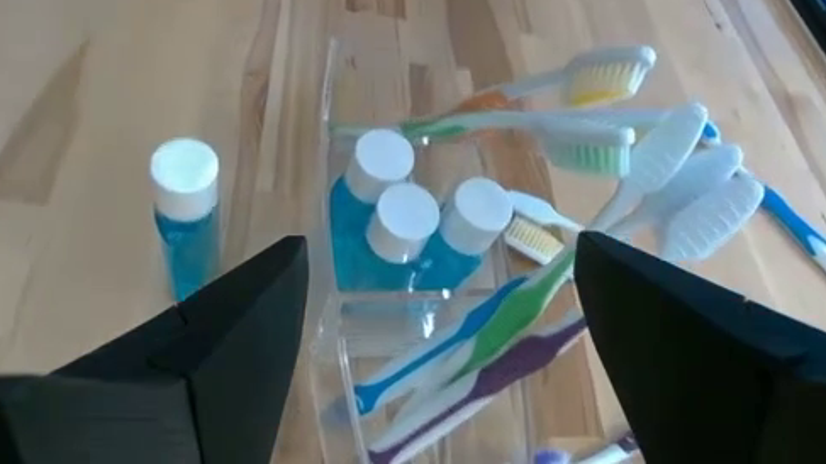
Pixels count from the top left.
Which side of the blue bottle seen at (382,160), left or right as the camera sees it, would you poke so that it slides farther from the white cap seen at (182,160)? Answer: Left.
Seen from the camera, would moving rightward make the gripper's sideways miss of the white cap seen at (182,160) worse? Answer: Yes.
